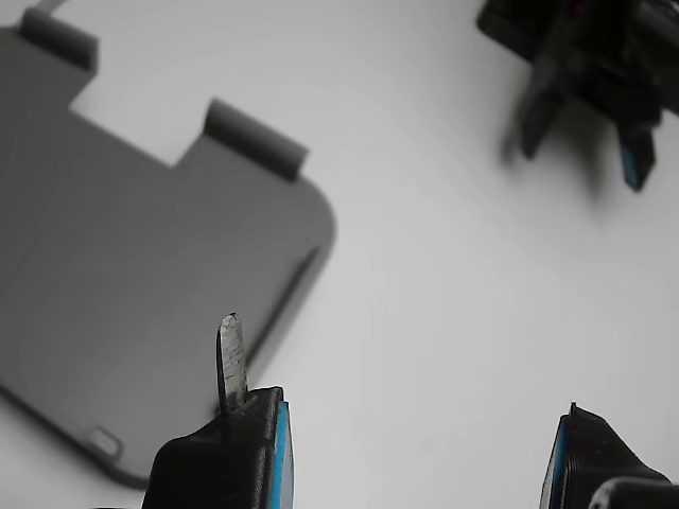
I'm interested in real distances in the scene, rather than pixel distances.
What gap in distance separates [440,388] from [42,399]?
21.4 centimetres

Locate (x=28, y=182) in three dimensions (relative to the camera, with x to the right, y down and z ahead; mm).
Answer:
(-156, -43, 318)

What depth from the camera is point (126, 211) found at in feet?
1.077

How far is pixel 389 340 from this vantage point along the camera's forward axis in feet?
1.304

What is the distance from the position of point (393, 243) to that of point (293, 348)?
0.091m

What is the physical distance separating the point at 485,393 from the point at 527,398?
0.029 m

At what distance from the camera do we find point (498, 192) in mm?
468

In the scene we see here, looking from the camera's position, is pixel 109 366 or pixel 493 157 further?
pixel 493 157

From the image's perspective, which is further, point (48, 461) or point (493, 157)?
point (493, 157)

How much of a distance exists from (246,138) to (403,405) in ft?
0.528

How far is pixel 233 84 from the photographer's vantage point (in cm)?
43.6

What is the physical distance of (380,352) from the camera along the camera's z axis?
0.393 m

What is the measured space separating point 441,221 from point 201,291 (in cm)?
17.6

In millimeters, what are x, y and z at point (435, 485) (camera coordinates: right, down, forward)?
(44, 113, 371)

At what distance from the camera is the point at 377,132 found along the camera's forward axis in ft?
1.496

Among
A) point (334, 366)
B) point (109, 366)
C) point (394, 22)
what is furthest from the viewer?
point (394, 22)

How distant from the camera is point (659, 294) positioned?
1.585 feet

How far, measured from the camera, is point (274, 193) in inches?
13.98

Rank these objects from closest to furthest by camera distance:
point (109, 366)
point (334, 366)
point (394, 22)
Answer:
point (109, 366)
point (334, 366)
point (394, 22)

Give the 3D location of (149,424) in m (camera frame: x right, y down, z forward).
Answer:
(-0.084, 0.064, 0.289)

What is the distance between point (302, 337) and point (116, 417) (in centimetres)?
12.3

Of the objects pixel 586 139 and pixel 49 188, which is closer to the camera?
pixel 49 188

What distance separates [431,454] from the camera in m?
0.378
